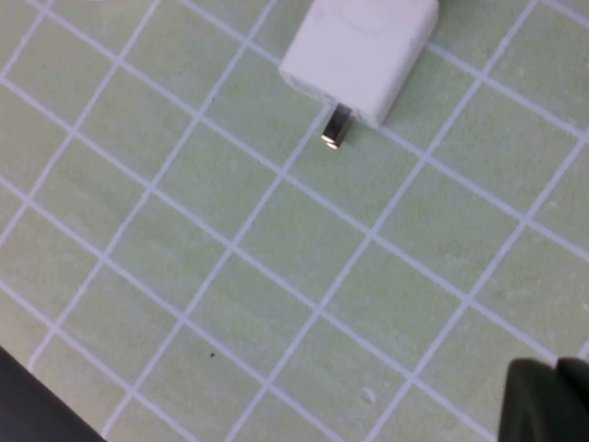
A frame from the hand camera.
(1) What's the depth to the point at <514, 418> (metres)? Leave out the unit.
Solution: 0.106
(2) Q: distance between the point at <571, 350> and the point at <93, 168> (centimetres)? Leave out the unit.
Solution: 22.1
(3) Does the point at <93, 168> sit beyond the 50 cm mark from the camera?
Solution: no
